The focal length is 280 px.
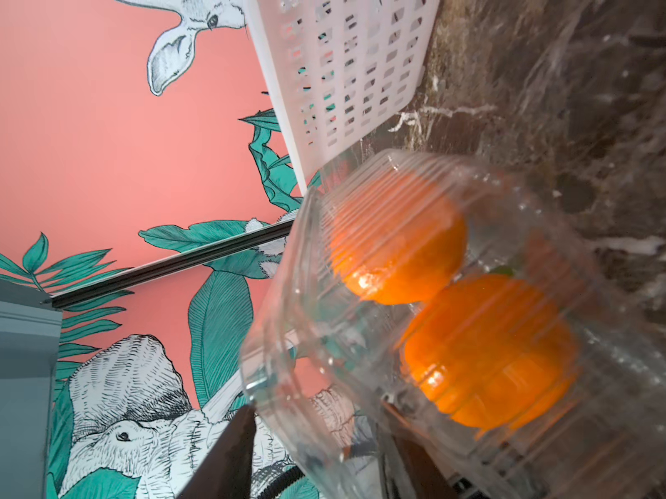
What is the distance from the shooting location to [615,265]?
4.56 inches

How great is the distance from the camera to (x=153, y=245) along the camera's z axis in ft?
2.431

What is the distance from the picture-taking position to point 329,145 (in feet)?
0.646

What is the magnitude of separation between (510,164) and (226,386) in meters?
0.760

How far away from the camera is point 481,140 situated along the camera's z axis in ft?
0.561

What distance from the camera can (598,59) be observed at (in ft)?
0.338

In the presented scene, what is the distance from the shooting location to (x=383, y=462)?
0.085 m

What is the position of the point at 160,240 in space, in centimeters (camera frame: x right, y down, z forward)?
(-47.2, -2.3, 73.1)

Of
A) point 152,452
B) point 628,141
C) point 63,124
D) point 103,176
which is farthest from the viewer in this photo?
point 152,452

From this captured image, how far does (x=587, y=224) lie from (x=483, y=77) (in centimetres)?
8.7

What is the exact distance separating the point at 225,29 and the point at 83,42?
0.174 meters

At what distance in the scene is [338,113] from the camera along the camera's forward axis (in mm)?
178

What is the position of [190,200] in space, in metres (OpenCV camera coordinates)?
(-0.333, -0.106, 0.627)

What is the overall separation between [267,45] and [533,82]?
114mm

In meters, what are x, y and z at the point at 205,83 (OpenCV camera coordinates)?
(-0.196, -0.235, 0.418)

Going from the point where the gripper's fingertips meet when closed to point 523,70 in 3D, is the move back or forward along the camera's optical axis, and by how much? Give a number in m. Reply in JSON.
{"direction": "forward", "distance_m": 0.039}

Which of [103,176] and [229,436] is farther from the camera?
[103,176]

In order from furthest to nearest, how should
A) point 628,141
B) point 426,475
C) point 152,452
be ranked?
point 152,452, point 628,141, point 426,475

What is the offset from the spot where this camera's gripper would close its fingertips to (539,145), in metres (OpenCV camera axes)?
(0.099, -0.097, 0.041)

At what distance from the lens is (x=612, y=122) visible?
0.341 ft

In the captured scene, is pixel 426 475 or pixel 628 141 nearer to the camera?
pixel 426 475

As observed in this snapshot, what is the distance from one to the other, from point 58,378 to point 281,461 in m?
0.681

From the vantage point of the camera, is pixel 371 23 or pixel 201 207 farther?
pixel 201 207

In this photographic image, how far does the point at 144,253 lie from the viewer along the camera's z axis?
0.761m

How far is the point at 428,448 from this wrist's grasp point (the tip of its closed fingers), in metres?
0.055

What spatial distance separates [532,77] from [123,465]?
991 millimetres

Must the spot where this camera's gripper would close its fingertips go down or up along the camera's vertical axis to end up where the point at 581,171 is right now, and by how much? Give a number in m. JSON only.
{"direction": "up", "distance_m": 0.081}
